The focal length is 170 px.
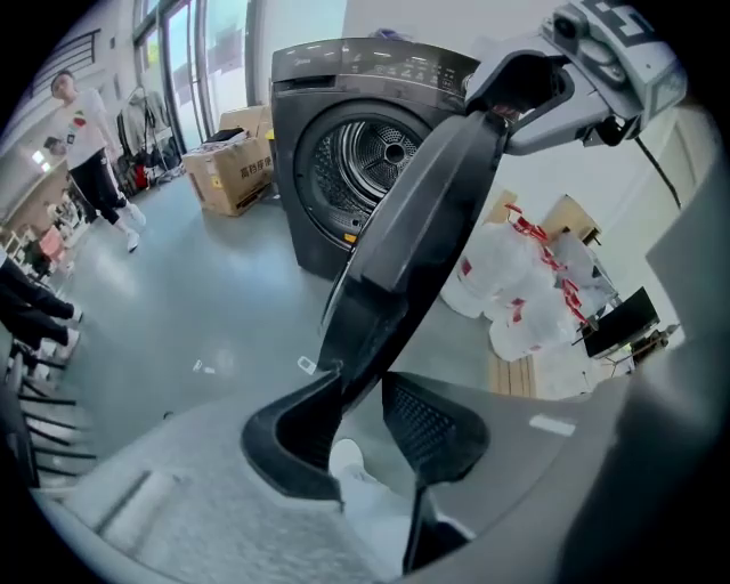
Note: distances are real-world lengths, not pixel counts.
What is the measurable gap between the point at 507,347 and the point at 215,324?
57.26 inches

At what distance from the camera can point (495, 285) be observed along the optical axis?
64.7cm

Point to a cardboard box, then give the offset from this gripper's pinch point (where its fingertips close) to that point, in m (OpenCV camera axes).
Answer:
(234, 170), offset (-0.844, -0.833, 0.718)

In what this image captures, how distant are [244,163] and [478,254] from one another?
4.871ft

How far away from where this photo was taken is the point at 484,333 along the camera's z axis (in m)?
0.846

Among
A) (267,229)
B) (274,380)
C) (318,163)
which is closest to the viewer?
(318,163)

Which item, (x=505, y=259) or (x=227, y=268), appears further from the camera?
(x=227, y=268)

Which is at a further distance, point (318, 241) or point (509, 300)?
point (509, 300)

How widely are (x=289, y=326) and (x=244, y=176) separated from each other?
109.8 centimetres

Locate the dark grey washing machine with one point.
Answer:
(315, 137)

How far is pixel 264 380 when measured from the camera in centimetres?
55.2

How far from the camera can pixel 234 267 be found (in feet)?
2.633

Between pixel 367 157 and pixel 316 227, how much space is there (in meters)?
0.508

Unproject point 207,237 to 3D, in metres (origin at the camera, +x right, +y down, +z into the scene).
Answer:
(-1.037, -0.349, 0.888)

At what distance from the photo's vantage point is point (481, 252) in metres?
0.620

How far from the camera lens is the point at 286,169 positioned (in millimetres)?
448

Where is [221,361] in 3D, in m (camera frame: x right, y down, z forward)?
(-0.567, 0.285, 0.549)

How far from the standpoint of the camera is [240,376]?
0.537m

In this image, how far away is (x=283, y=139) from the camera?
0.373 meters
